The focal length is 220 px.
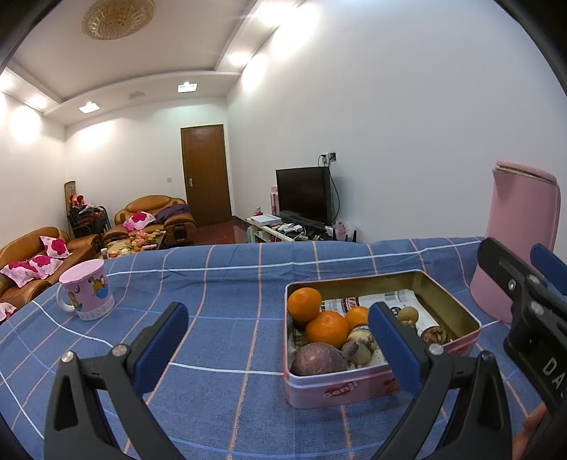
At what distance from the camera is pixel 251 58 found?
7.981 feet

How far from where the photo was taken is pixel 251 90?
8.737ft

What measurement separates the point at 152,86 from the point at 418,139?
3.941 meters

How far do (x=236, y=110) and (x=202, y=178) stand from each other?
1509 mm

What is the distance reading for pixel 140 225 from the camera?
2.818 meters

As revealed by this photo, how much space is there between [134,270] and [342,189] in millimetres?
1511

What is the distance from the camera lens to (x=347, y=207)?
1.564m

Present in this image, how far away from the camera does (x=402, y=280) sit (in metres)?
0.273

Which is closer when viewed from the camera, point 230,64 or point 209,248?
point 209,248

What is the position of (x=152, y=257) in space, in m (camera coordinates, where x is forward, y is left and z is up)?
(0.376, 0.245, -0.030)

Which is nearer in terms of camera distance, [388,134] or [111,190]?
[388,134]

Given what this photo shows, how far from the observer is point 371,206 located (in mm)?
1350

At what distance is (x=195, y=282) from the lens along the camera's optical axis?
336mm

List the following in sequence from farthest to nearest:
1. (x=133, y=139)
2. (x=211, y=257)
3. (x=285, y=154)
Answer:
1. (x=133, y=139)
2. (x=285, y=154)
3. (x=211, y=257)

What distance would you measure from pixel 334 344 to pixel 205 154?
4447mm

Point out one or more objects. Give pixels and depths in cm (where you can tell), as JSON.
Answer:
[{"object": "pink tin box", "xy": [354, 387], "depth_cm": 13.6}, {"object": "pink cartoon mug", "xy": [87, 290]}, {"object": "purple fruit", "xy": [319, 360], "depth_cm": 14.6}]

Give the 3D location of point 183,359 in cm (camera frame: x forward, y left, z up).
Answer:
(20.4, 10.7, -13.4)

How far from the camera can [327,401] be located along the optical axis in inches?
5.59
